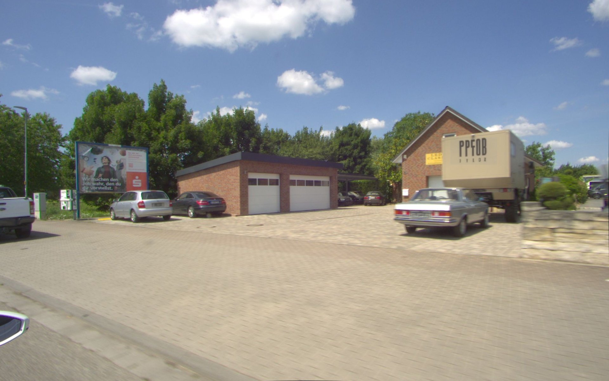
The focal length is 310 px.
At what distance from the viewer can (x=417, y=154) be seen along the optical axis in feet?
70.5

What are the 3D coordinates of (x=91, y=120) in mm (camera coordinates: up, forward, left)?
(5617, 24084, 16510)

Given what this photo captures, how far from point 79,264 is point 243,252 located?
342cm

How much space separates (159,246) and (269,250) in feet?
10.6

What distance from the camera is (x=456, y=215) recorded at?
26.6 feet

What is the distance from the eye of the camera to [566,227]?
220 inches

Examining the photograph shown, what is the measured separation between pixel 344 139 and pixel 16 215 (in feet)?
118

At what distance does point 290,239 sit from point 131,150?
15.4 metres

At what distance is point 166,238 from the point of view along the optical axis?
9.61 meters

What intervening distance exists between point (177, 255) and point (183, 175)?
15634 millimetres

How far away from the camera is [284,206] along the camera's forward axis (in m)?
19.7

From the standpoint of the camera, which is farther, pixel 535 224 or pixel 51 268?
pixel 51 268

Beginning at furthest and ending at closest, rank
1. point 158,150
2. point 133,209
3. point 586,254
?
point 158,150
point 133,209
point 586,254

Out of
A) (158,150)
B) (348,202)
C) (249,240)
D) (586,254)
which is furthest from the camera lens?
(348,202)

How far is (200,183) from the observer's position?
20002 mm

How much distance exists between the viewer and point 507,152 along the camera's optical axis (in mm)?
11233

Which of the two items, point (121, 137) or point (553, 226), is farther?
point (121, 137)

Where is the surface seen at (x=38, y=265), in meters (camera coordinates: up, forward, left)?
(-1.42, 6.64, 5.68)

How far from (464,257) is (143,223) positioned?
503 inches

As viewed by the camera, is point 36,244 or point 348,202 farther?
point 348,202

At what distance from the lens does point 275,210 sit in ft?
64.1

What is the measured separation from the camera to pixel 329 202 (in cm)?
2354

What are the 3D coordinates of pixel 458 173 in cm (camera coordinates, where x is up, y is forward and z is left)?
(88, 1230, -607)
